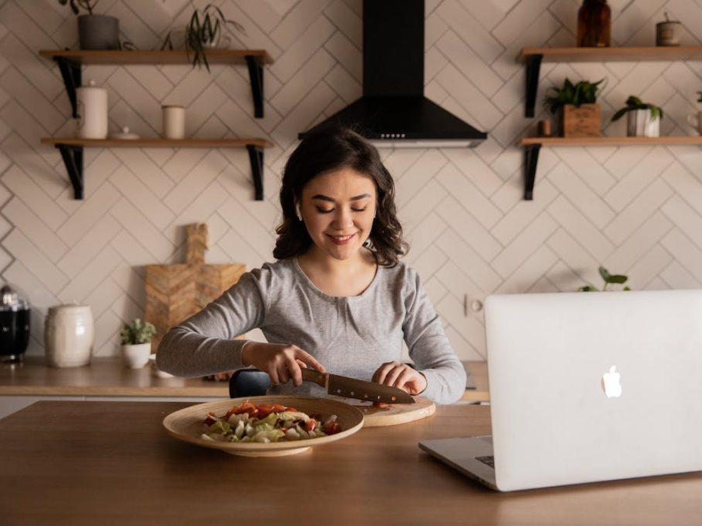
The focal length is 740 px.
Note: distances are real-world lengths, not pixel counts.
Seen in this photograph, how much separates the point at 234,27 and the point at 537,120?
1.26 m

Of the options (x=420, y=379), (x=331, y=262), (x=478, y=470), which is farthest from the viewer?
(x=331, y=262)

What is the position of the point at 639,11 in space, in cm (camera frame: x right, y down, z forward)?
(113, -98, 285)

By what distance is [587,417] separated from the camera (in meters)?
1.00

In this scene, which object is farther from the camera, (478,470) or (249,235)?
(249,235)

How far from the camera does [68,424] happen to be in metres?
1.33

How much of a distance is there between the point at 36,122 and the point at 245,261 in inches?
40.0

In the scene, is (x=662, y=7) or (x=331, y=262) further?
(x=662, y=7)

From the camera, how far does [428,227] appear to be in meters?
2.95

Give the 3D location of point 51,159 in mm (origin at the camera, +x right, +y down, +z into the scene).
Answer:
(-1215, -422, 2993)

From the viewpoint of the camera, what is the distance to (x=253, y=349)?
145 cm

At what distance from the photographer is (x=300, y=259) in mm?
1944

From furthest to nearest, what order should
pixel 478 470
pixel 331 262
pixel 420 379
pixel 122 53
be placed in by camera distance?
pixel 122 53, pixel 331 262, pixel 420 379, pixel 478 470

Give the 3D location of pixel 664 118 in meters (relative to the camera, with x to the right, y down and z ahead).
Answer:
(1.23, -0.57, 2.87)

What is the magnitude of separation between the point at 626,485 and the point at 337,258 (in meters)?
0.91

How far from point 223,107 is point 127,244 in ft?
2.23

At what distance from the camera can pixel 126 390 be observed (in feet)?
8.02

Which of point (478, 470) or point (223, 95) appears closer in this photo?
point (478, 470)

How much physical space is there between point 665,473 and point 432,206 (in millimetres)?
1983

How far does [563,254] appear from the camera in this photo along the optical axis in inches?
115

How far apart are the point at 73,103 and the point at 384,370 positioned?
2.11 meters

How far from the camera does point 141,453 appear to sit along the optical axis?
1.14 metres

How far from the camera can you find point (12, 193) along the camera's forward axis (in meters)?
3.00
